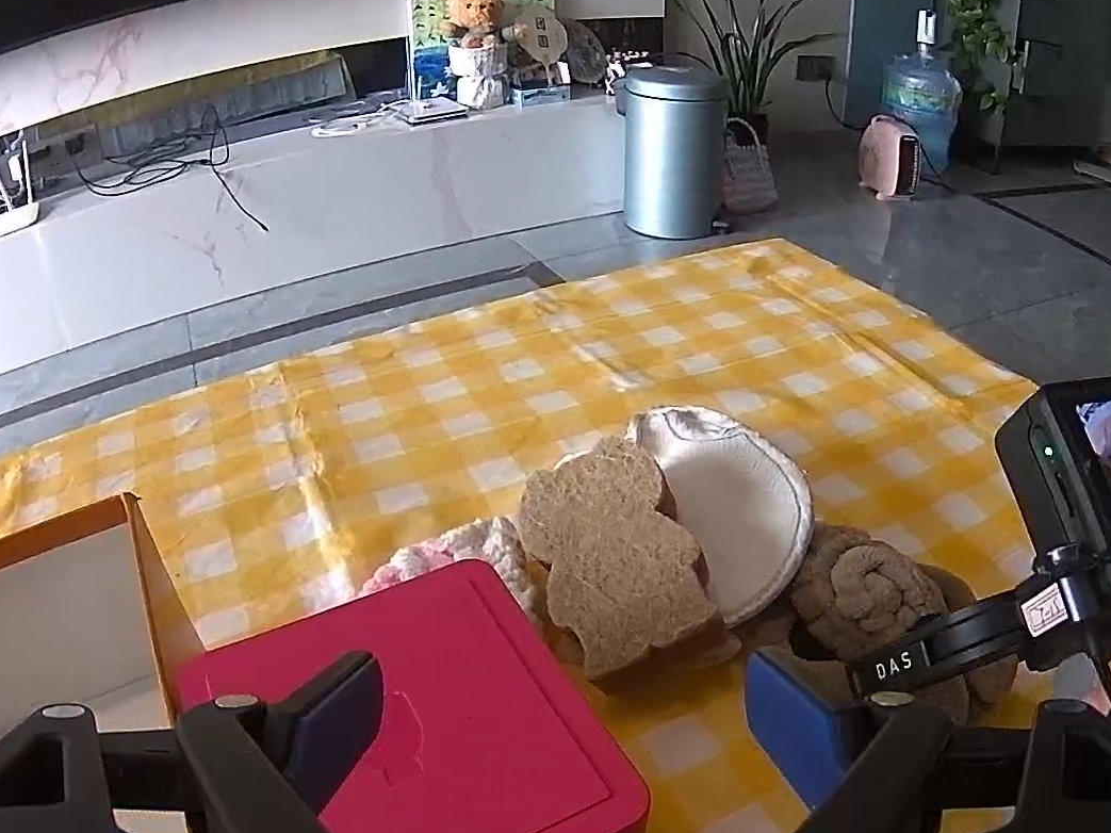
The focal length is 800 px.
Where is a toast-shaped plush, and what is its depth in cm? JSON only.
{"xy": [626, 572], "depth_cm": 35.9}
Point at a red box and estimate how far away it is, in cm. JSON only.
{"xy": [491, 769], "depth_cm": 21.5}
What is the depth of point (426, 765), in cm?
21.6
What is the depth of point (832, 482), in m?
0.496
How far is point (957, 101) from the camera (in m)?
2.279
